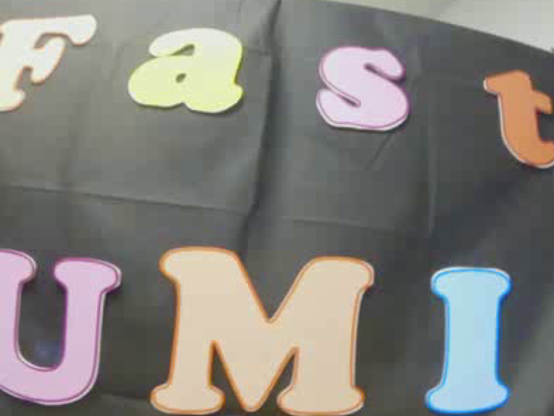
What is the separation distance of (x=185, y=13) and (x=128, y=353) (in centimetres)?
78.7

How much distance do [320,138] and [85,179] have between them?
0.422m

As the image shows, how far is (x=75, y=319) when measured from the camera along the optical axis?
687mm

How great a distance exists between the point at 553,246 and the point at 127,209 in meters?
0.785

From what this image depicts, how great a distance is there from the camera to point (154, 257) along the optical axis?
729mm

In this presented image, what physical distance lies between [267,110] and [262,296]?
38.1 centimetres

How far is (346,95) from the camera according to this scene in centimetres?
84.6

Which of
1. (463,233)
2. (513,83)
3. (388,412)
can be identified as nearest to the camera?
(388,412)

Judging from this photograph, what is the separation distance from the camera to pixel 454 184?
2.624 feet

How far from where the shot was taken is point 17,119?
2.616 feet

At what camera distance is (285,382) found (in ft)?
2.214

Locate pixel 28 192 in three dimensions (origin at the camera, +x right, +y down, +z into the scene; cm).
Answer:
(-44.4, -4.2, 74.8)

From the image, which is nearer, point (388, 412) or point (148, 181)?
point (388, 412)

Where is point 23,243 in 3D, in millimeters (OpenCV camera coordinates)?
(-443, 61, 720)

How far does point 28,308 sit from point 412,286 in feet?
2.141

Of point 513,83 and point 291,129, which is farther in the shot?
point 513,83

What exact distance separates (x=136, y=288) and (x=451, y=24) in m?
0.955

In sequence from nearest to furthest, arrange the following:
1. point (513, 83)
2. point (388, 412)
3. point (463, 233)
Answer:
point (388, 412)
point (463, 233)
point (513, 83)

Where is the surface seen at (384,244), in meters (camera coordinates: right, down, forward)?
(0.179, 0.067, 0.752)

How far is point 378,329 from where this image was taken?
0.709 m

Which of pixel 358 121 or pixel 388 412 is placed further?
pixel 358 121

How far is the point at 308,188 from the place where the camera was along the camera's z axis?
0.774 meters

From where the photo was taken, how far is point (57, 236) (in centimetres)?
73.0
